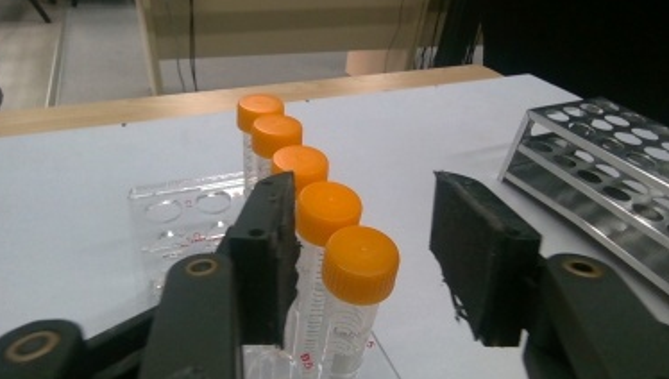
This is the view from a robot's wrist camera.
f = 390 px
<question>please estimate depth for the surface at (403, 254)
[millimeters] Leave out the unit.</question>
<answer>277</answer>
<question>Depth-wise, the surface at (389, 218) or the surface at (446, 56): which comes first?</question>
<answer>surface at (389, 218)</answer>
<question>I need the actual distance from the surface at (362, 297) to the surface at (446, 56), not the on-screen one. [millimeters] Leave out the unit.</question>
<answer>1604</answer>
